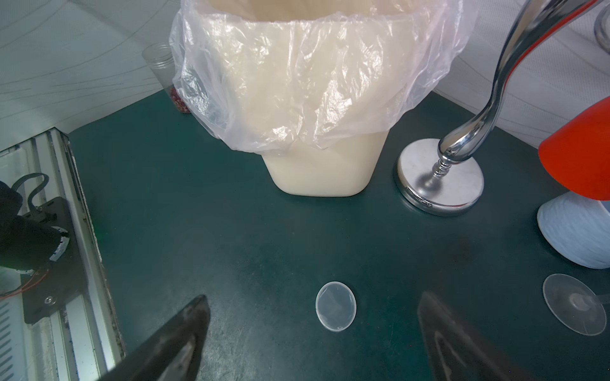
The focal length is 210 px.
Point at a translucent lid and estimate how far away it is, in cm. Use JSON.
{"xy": [335, 300], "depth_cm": 30.3}
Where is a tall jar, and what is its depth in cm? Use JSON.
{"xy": [157, 57], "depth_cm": 42.8}
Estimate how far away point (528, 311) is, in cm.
29.1
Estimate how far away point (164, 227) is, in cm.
36.9
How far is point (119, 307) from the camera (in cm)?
30.6
